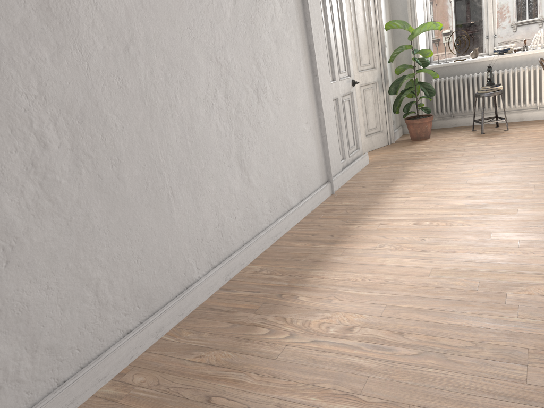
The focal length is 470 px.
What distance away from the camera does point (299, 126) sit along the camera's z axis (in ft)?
13.8

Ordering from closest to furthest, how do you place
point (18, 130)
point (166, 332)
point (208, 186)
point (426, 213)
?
point (18, 130) → point (166, 332) → point (208, 186) → point (426, 213)

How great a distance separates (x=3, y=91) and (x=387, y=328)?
6.65 feet

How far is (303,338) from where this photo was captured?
94.2 inches

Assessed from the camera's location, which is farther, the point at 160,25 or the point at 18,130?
the point at 160,25

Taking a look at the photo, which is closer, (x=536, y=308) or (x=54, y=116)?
(x=54, y=116)

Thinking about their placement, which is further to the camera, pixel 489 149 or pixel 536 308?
pixel 489 149

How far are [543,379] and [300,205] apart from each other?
2567mm

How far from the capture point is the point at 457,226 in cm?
344

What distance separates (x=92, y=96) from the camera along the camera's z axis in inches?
89.8

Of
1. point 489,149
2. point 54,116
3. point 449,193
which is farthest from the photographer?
point 489,149

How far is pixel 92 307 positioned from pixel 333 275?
4.79 feet

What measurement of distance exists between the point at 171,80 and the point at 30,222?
120 cm

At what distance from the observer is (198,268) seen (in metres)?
2.97

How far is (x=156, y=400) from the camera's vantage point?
83.5 inches

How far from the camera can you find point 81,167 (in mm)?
2225

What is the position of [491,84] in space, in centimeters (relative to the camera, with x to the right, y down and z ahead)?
(291, -164, 625)

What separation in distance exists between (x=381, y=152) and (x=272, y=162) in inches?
115

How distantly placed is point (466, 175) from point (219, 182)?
269cm

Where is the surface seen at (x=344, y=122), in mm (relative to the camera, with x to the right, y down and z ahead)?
(804, -949, 5225)

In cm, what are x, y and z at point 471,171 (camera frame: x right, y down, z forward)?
(200, -37, 471)

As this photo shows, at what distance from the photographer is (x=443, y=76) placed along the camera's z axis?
6955 mm

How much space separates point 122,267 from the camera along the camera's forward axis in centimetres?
244
